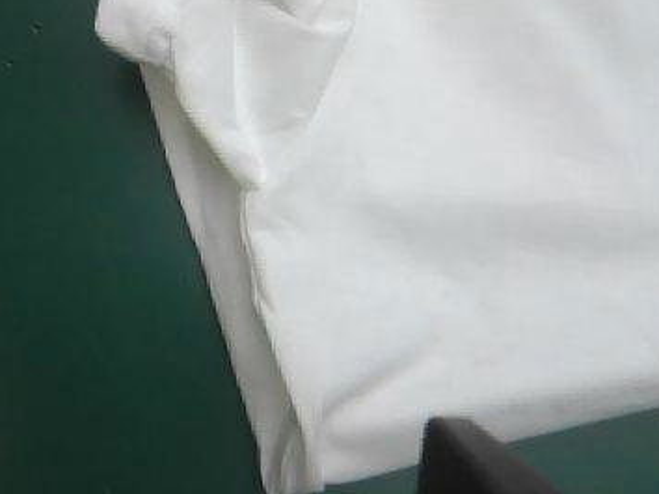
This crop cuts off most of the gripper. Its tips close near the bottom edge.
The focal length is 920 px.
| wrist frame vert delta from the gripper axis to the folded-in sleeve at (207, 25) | Up by 0.038 metres |
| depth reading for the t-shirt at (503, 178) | 0.284 metres |
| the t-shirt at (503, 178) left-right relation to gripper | Right |
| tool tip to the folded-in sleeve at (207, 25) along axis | 0.158 metres |
